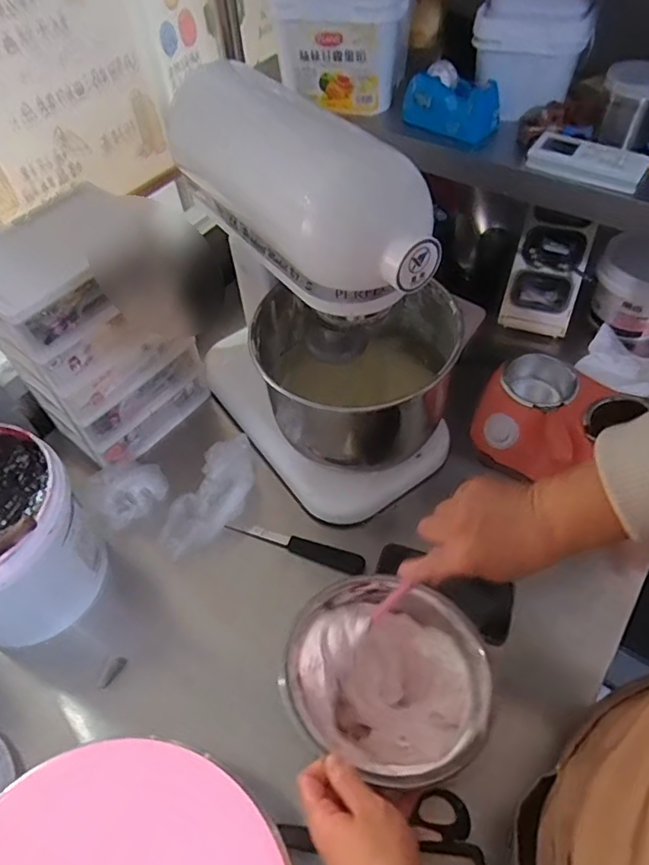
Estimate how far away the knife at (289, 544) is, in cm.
70.9
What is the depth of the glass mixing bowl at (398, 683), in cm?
55.9
